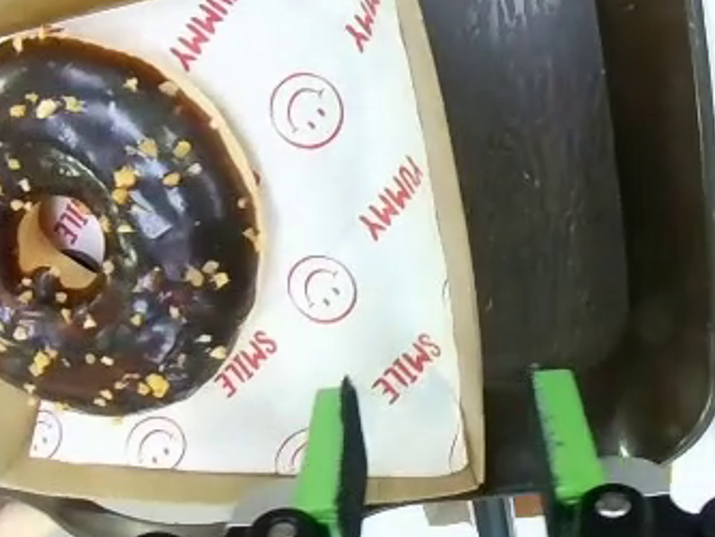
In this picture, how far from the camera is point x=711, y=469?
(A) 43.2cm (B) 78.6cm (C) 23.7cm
(A)
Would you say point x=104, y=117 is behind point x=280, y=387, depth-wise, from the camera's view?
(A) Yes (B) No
(B)
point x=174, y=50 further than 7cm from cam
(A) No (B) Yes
(B)
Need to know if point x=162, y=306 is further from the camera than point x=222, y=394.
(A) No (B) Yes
(A)
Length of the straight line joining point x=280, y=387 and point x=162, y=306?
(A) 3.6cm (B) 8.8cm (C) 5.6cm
(A)
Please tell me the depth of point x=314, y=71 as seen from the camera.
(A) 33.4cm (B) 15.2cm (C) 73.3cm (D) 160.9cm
(B)
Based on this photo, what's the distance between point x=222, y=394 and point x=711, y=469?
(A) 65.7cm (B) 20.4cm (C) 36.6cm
(C)
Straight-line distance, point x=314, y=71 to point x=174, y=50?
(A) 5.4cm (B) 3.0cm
(B)
